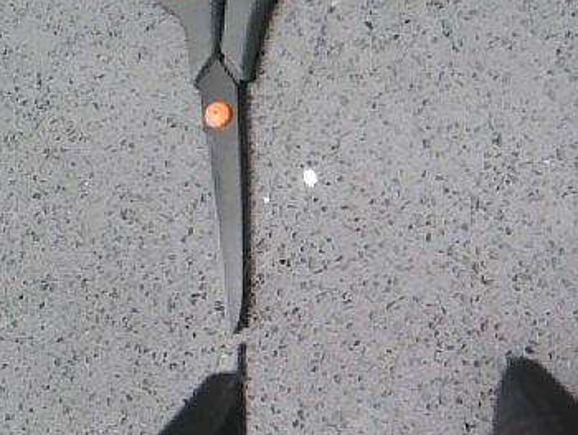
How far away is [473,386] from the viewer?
24.4 centimetres

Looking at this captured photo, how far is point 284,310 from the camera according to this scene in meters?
0.277

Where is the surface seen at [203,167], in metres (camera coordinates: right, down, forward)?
(-0.031, -0.019, 0.307)

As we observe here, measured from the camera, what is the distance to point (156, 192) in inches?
12.26

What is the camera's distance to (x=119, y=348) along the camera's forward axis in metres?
0.296

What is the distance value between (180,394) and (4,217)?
11.0 centimetres

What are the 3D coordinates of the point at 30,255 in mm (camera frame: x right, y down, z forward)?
(-98, 14, 324)

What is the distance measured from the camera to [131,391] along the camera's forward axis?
288 millimetres

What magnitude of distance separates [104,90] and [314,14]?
9.1cm

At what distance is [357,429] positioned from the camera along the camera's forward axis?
0.254m

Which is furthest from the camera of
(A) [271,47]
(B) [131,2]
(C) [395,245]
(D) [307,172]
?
(B) [131,2]

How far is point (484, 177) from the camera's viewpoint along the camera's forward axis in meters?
0.264

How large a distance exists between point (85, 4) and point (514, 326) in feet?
0.748

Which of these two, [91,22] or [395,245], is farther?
[91,22]

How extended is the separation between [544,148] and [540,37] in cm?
4.1

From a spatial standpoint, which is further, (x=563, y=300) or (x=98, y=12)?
(x=98, y=12)

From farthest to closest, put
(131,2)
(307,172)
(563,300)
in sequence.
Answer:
(131,2), (307,172), (563,300)

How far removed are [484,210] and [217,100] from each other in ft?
0.363

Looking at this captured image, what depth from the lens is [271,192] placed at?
11.55 inches

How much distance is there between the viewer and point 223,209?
0.293 metres

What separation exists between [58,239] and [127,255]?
32mm

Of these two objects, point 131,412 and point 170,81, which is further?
point 170,81

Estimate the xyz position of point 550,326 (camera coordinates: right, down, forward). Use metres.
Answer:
(0.080, 0.033, 0.241)
